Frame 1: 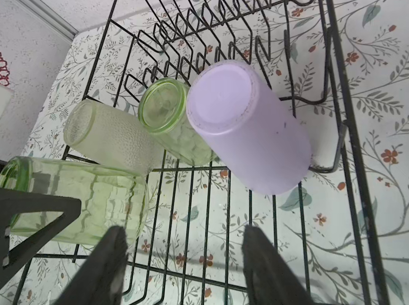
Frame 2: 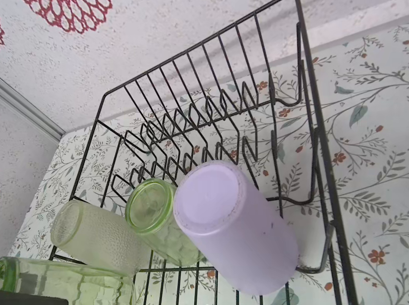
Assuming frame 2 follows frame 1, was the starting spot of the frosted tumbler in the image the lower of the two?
No
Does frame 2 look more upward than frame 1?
Yes
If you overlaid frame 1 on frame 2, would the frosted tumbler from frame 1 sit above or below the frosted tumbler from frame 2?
Above
